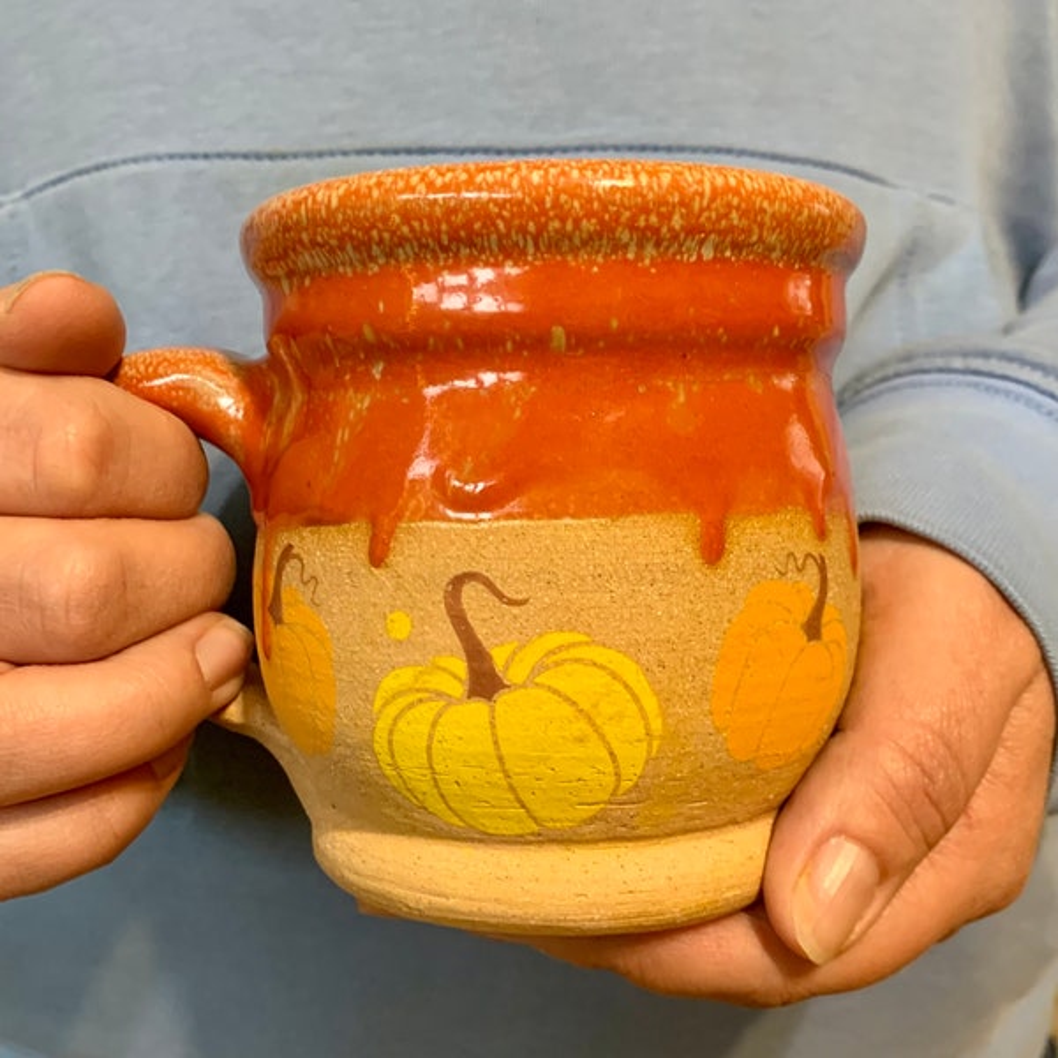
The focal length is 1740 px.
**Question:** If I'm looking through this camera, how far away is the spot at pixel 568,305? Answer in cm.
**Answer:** 22.6

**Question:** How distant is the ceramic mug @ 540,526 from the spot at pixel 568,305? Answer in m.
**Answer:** 0.029

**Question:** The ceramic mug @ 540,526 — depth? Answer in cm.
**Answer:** 22.8

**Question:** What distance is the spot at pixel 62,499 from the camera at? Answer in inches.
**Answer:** 9.7

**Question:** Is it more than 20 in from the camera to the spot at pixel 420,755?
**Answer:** no

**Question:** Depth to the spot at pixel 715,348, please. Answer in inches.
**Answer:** 9.2

